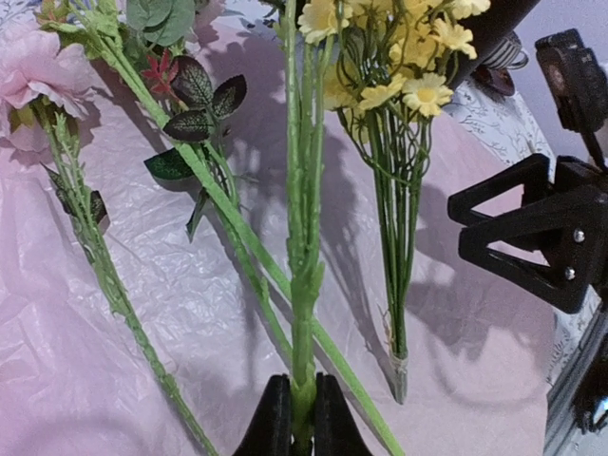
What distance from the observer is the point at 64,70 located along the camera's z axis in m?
0.133

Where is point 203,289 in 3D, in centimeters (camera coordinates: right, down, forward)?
(-5.5, 3.7, 17.5)

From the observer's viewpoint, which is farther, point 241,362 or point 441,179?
point 441,179

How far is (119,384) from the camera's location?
139mm

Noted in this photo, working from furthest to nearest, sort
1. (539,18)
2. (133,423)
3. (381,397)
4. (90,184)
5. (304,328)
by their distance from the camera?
(539,18), (381,397), (90,184), (133,423), (304,328)

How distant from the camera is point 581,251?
117 millimetres

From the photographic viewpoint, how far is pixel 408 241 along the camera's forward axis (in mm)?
154

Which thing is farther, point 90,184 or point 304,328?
point 90,184

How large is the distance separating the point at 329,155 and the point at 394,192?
0.097 metres

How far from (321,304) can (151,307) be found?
10.2 centimetres

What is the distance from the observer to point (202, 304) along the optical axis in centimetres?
17.2

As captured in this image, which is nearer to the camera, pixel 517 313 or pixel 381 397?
pixel 381 397

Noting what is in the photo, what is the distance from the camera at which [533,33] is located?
1.511 ft

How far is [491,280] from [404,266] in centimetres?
16.5

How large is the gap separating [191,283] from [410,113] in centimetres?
14.2

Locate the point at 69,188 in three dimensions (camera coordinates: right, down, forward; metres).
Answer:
(-0.138, -0.021, 0.159)

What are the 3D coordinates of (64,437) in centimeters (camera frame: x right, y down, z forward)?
(-12.8, 11.5, 11.5)

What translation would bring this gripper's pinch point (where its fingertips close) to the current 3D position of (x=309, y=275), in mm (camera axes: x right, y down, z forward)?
(2, -38, -7)

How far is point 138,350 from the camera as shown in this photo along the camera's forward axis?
0.490 ft

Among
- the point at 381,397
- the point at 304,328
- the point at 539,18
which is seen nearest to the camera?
the point at 304,328

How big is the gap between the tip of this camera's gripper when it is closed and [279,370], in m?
0.088

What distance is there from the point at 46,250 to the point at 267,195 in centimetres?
14.4

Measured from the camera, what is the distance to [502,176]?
7.01 inches

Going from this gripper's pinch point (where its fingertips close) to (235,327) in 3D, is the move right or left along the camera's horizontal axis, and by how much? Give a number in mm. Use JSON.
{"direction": "left", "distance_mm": 38}

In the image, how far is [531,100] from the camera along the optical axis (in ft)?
1.669

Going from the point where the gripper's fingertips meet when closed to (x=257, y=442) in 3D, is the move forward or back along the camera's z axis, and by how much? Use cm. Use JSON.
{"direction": "back", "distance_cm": 3.5}

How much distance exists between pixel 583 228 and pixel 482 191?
0.078 meters
